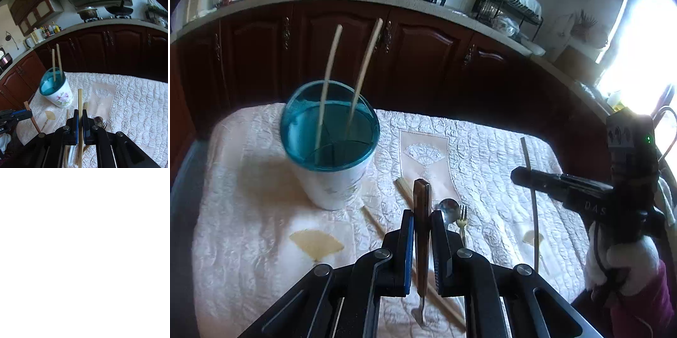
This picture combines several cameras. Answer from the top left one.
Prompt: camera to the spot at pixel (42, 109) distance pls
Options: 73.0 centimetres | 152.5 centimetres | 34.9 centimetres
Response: 34.9 centimetres

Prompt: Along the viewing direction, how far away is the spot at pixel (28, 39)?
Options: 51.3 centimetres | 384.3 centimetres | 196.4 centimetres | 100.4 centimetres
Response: 100.4 centimetres

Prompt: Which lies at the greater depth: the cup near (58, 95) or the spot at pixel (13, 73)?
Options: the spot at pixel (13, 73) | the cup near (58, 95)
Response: the spot at pixel (13, 73)

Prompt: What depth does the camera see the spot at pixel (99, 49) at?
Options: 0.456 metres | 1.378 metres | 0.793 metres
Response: 0.793 metres

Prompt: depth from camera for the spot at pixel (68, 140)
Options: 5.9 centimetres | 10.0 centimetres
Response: 5.9 centimetres

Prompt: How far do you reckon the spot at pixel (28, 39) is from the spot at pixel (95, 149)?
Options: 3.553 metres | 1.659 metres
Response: 1.659 metres

